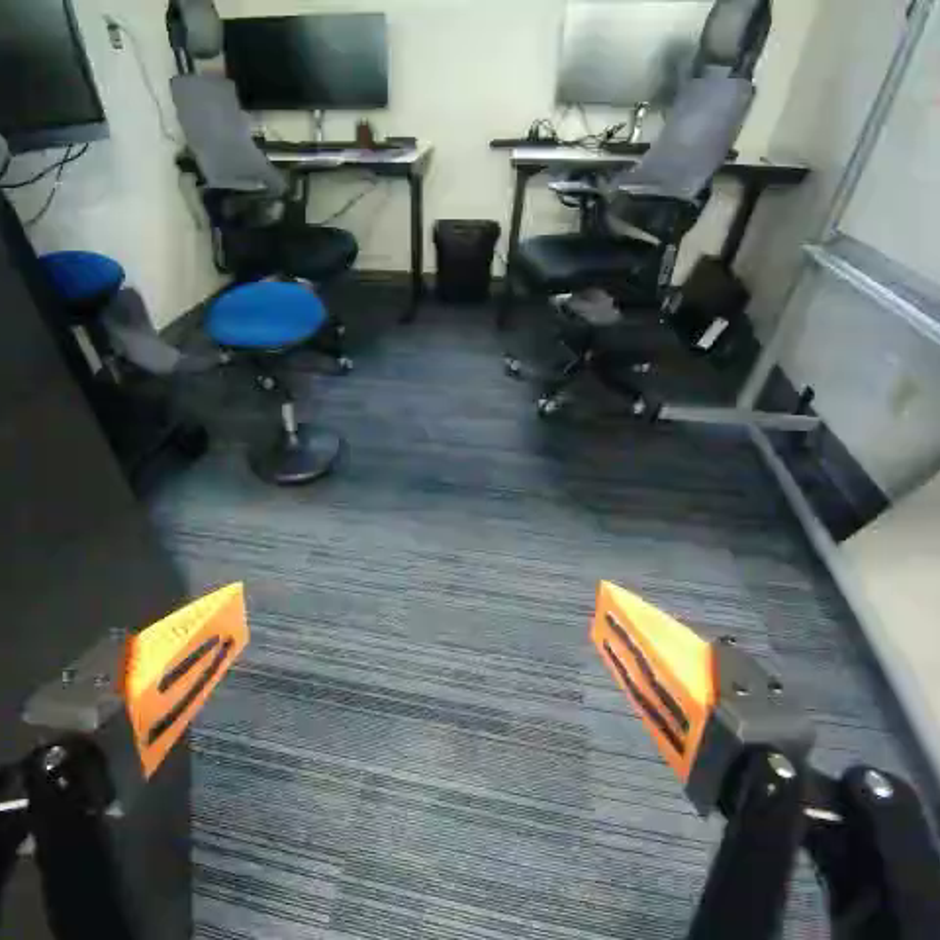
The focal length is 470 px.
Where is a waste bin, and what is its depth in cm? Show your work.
Pixel: (463, 239)
Endpoints: (437, 261), (490, 261)
Span in pixels = 490 - 437 = 53 px
Real span: about 30.4 cm
Depth = focal length * real span / span in pixels = 470 * 30.4 / 53 = 269.6 cm
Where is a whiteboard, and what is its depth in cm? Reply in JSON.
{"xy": [933, 204], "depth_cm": 96.6}
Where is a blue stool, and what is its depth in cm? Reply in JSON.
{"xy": [267, 318], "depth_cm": 127.3}
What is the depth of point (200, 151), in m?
1.71
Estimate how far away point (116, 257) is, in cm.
201.5
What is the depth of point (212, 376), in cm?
215.3
